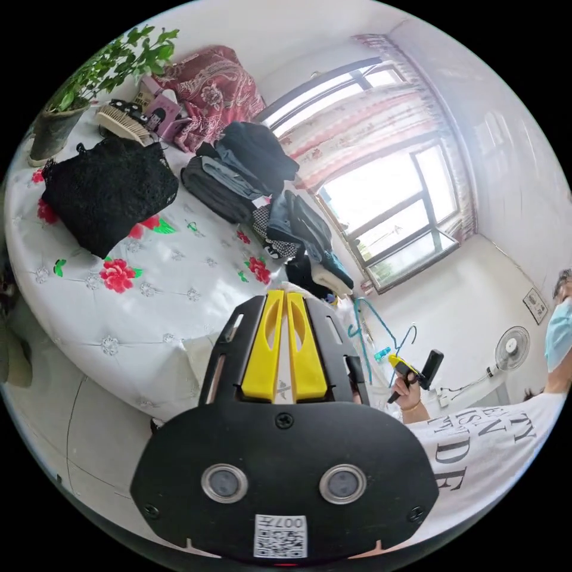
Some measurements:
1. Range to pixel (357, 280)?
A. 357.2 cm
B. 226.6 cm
B. 226.6 cm
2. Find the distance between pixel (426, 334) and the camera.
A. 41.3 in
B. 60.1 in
B. 60.1 in
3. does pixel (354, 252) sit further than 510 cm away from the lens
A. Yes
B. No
B. No
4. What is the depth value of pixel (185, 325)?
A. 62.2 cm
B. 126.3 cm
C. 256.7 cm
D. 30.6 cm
D. 30.6 cm
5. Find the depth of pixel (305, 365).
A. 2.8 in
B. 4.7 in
A. 2.8 in
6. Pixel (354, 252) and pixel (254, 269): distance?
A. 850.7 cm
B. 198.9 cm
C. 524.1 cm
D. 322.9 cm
B. 198.9 cm
